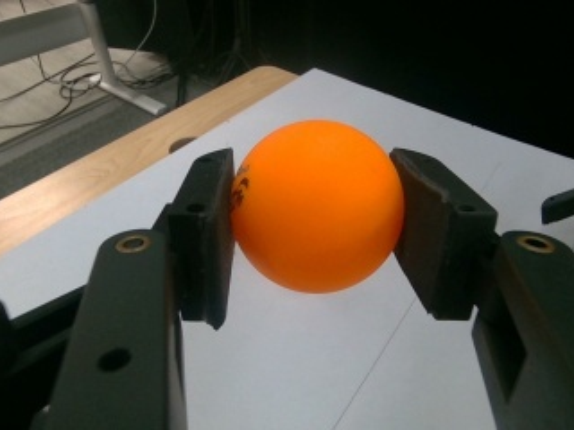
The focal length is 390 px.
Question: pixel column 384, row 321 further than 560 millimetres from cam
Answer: no

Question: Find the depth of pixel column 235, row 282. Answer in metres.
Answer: about 0.319 metres

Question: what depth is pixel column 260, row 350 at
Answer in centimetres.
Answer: about 27.8 centimetres

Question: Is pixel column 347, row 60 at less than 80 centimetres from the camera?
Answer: no

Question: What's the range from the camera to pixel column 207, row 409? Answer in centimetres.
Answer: about 24.8 centimetres

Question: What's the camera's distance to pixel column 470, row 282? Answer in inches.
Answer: about 3.4 inches

